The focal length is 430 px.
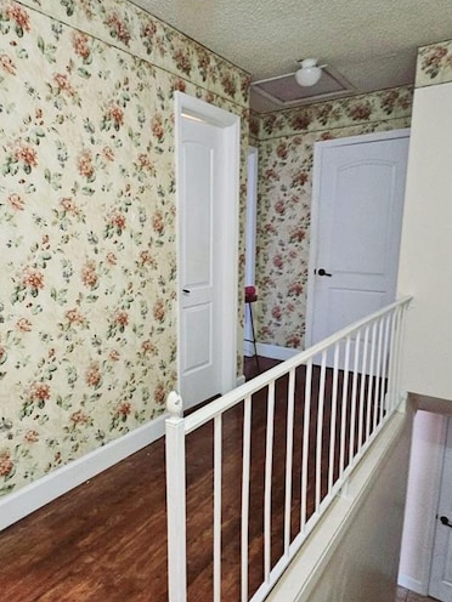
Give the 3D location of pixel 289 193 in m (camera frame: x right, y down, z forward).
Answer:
(0.56, -0.99, 4.08)

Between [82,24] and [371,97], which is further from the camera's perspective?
[371,97]

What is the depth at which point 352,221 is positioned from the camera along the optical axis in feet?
12.4

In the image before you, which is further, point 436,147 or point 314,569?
point 436,147

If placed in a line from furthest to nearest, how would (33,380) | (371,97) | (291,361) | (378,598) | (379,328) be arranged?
(371,97), (378,598), (379,328), (33,380), (291,361)

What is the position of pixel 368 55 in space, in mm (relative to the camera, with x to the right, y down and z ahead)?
(875, -1549, 2865)

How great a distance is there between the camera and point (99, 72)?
1.95m

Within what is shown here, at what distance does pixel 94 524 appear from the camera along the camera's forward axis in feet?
5.83

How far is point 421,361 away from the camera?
294cm

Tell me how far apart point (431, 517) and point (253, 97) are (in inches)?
160

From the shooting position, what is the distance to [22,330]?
1.70m

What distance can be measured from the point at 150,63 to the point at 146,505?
7.27 ft

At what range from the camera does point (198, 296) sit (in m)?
2.89

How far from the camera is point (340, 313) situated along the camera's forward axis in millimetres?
3939

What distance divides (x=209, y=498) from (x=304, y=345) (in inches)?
88.8

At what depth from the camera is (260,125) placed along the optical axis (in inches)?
162

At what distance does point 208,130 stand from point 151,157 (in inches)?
27.3

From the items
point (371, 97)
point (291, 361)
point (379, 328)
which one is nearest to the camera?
point (291, 361)

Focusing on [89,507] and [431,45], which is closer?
[89,507]

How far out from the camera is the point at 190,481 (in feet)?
7.11

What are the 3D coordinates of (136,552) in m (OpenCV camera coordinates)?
(-0.36, 0.99, 1.65)

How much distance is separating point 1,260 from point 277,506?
161cm

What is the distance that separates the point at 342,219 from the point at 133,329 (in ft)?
7.55
